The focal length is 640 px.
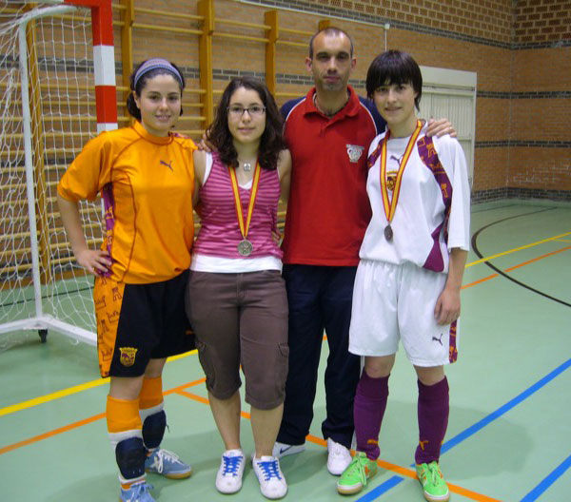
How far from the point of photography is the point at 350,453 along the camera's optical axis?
9.45 feet

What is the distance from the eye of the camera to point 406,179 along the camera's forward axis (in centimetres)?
238

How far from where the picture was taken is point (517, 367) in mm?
4012

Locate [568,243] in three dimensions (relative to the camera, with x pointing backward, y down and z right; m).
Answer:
(-8.30, -0.09, 3.70)

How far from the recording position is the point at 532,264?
700 centimetres

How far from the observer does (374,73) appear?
242 centimetres

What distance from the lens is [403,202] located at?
2404 millimetres

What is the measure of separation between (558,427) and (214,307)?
1.92 m

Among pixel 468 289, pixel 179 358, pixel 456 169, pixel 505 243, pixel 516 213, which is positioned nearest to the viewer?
pixel 456 169

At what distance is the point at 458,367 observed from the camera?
4.03m

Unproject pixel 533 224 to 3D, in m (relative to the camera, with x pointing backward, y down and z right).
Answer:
(-10.03, -0.41, 3.91)

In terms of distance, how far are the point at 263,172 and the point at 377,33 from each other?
7.94m

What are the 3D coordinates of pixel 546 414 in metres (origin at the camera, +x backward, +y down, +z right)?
(-3.34, 0.86, 1.37)

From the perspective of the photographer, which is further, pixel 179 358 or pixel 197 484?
pixel 179 358

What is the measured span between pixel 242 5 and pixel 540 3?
7589mm

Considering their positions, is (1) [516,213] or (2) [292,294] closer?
(2) [292,294]

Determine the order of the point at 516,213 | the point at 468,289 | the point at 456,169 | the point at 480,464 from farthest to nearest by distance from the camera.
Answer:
the point at 516,213 > the point at 468,289 > the point at 480,464 > the point at 456,169

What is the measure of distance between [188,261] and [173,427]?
115cm

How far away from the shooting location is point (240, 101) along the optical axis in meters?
2.41

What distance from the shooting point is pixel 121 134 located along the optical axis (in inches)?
91.6

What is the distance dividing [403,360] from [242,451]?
5.70 feet

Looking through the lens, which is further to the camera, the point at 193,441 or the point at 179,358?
the point at 179,358

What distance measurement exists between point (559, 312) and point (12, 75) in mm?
4749
